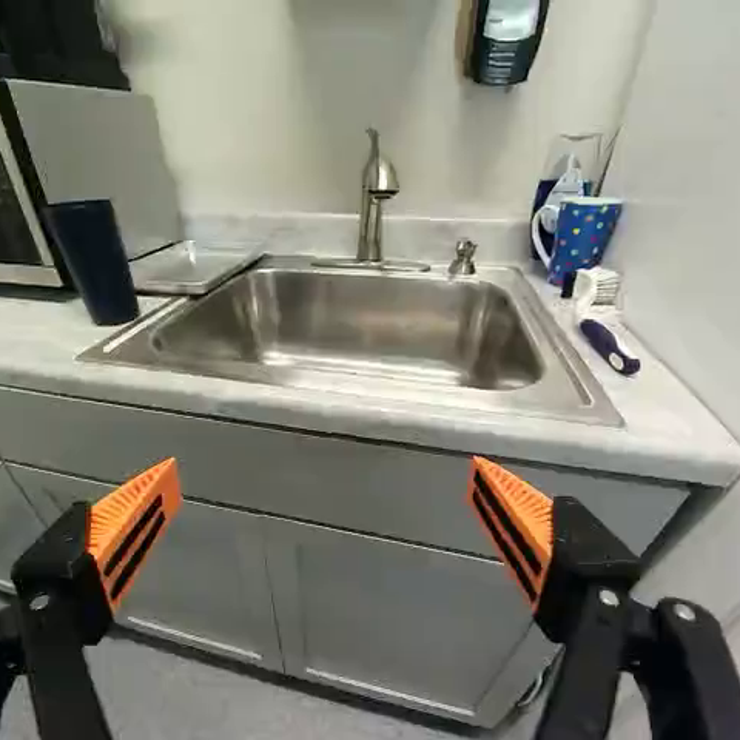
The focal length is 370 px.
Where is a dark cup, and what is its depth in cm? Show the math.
Location: (94, 261)
Endpoints: (76, 201), (111, 324)
Size in the image = √((111 − 76)² + (324 − 201)²) = 128 px
Physical size ≈ 16.8 cm
Depth = focal length × physical size ÷ size in the image = 370 × 16.8 ÷ 128 = 48.6 cm
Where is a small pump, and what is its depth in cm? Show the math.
Location: (464, 258)
Endpoints: (461, 275), (463, 238)
Size in the image = √((463 − 461)² + (275 − 238)²) = 37 px
Physical size ≈ 7.0 cm
Depth = focal length × physical size ÷ size in the image = 370 × 7.0 ÷ 37 = 70.0 cm
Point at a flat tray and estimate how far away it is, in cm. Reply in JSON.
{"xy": [191, 264], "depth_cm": 79.2}
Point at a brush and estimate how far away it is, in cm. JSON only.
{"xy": [606, 343], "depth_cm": 45.1}
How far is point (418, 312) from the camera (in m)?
0.784
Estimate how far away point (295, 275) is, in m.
0.807
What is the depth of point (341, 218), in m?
0.857
